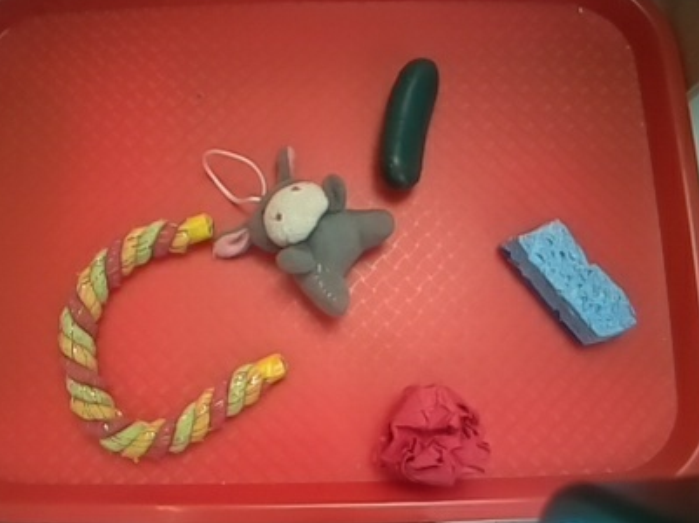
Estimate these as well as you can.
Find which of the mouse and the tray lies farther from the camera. The tray.
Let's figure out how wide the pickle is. 0.024 m.
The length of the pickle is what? 0.072 m.
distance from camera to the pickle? 0.295 m.
